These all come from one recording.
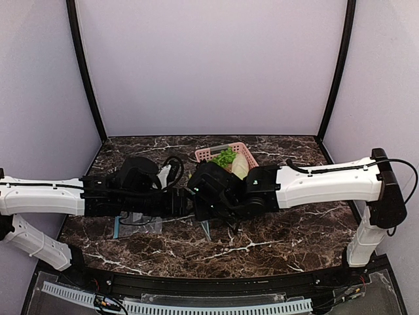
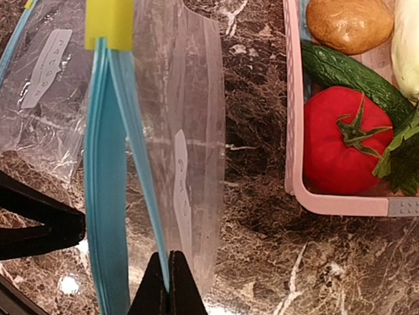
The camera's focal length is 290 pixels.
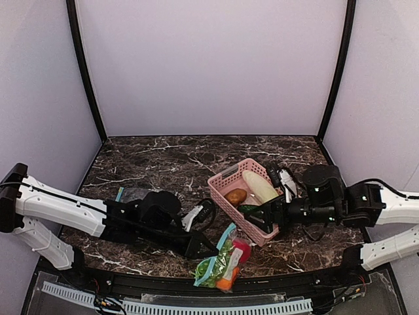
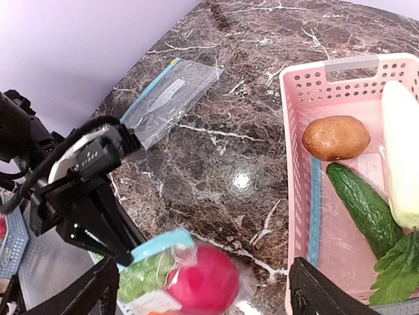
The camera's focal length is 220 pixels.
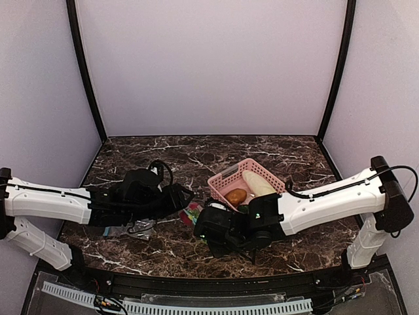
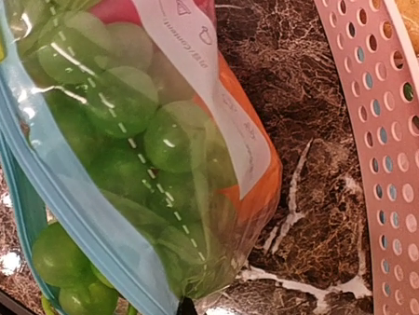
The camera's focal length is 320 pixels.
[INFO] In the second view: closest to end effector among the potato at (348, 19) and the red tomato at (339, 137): the red tomato
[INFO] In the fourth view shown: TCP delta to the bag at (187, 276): left by 1.5 cm; down by 7.8 cm; forward by 5.1 cm
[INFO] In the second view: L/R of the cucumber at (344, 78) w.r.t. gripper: right
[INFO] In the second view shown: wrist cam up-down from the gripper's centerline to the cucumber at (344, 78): up by 2.6 cm
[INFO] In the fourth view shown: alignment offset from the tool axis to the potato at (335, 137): right by 15.0 cm; up by 1.1 cm
